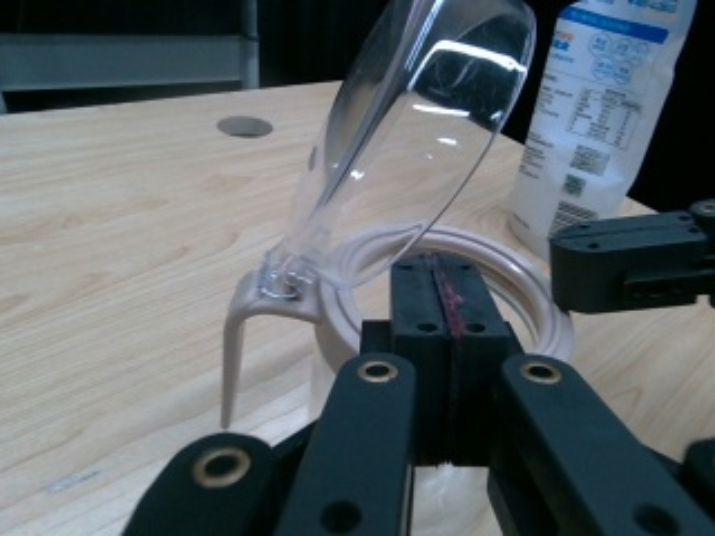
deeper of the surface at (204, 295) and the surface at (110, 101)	The surface at (110, 101).
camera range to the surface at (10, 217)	0.302 meters.
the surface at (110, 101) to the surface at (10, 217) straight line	1.451 meters.
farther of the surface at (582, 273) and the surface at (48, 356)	The surface at (48, 356).
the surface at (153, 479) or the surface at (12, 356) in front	The surface at (153, 479).
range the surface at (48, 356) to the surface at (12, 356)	0.014 meters.
